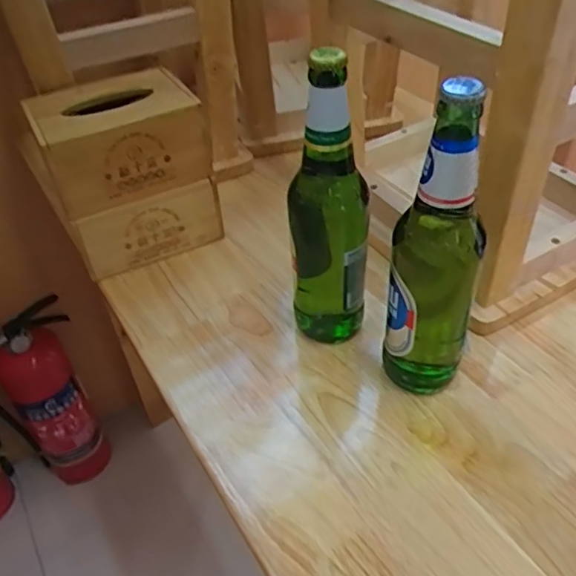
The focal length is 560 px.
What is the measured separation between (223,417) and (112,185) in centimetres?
25.9

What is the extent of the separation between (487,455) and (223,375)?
23.6 centimetres

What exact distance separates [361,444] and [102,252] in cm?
33.7

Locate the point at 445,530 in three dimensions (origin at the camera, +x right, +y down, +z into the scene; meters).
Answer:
(0.114, 0.174, 0.405)

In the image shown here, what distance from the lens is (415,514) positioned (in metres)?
0.415

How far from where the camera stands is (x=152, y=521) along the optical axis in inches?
50.17

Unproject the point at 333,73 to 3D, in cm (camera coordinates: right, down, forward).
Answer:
(3.2, -15.0, 39.4)

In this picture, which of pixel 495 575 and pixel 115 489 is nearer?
pixel 495 575

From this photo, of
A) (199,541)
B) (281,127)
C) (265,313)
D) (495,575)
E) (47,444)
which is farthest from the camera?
(199,541)

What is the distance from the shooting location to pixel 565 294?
0.565 meters

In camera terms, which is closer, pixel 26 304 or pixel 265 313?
pixel 265 313

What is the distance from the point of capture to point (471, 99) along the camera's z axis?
1.100 feet

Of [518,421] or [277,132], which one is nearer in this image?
[518,421]

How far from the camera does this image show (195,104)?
1.802ft

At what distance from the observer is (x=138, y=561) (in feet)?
4.105

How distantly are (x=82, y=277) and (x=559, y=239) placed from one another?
74.7 centimetres

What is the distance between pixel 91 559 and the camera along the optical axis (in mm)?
1252

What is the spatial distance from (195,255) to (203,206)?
5.9 centimetres

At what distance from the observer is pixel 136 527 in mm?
1271

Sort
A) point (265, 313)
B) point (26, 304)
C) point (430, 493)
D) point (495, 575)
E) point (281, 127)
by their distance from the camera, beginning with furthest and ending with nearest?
point (26, 304) → point (281, 127) → point (265, 313) → point (430, 493) → point (495, 575)

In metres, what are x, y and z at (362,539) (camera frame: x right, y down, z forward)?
(0.054, 0.181, 0.405)

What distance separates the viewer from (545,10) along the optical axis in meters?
0.353

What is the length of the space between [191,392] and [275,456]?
0.340 feet
